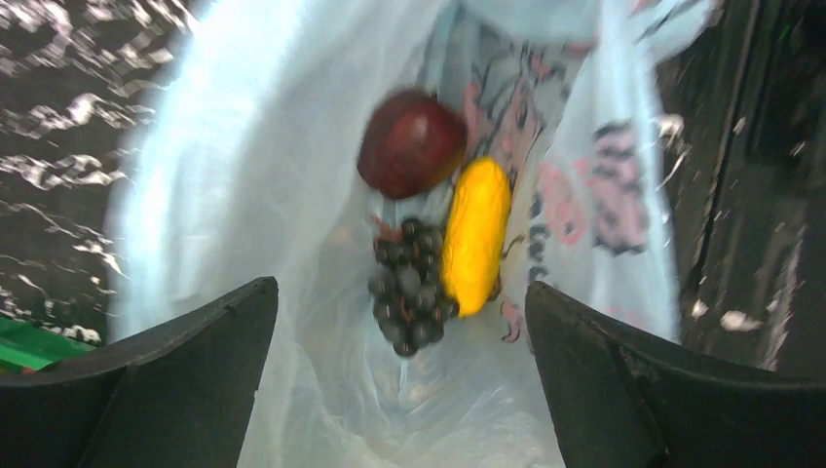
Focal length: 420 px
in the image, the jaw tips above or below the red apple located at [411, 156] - Below.
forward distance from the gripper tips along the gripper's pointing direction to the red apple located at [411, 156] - 5.7in.
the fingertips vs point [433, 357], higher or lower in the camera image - Higher.
